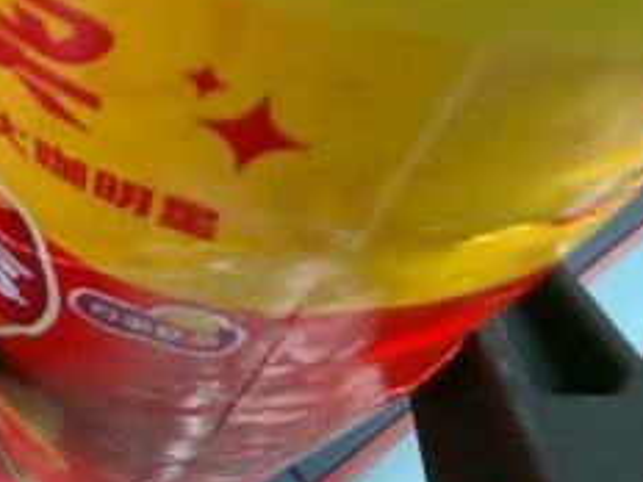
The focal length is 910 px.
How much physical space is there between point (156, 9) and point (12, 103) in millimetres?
14

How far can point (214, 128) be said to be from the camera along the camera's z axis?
0.049 m

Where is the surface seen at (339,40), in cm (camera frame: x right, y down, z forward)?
(0.1, -0.9, 4.3)

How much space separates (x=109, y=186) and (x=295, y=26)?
0.018 metres

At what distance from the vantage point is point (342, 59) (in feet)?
0.145

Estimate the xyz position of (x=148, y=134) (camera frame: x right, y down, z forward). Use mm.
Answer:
(-10, -6, 50)

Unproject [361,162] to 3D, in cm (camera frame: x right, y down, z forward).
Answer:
(0.2, -0.4, 5.2)

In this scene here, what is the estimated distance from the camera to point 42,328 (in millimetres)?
74

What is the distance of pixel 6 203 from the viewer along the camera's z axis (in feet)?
0.201

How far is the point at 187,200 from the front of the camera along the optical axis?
0.055 meters

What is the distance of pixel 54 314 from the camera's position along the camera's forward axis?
2.80 inches

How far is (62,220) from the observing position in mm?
59

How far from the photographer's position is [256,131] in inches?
1.94

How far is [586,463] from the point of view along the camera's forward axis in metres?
0.082
